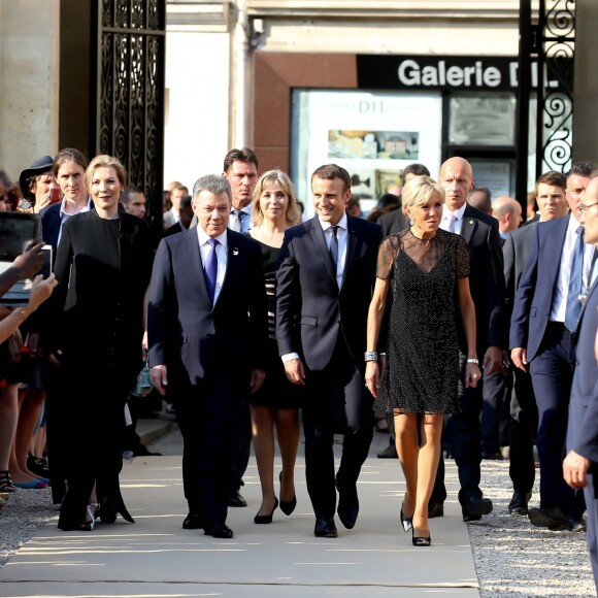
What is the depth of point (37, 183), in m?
20.357
